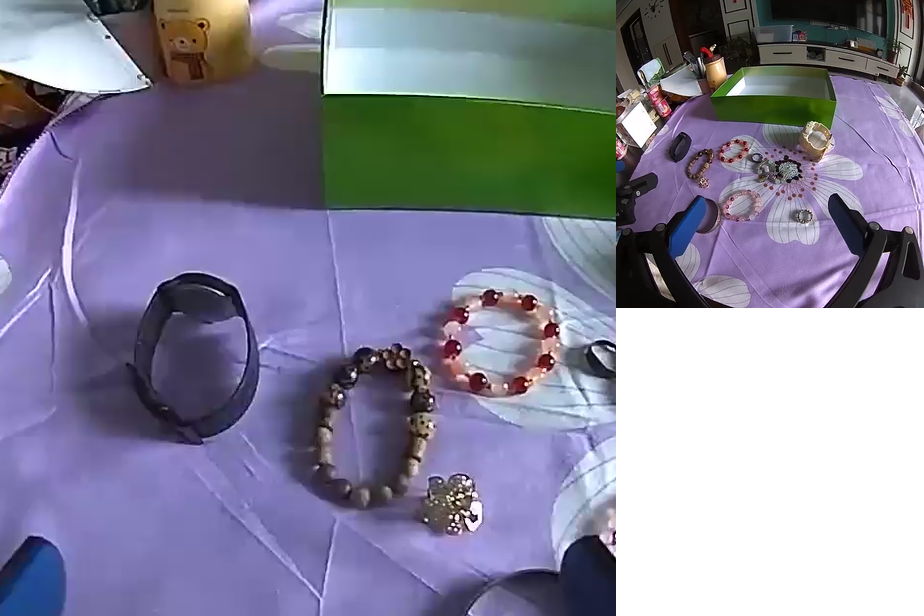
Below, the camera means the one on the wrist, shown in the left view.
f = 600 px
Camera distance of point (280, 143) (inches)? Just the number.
14.7
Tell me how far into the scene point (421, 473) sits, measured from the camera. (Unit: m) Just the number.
0.228
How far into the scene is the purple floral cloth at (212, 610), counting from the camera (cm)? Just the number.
19.6
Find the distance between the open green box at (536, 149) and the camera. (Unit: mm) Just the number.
286
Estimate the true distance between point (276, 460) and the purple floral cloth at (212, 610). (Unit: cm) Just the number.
6.6
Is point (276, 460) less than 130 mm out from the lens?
no
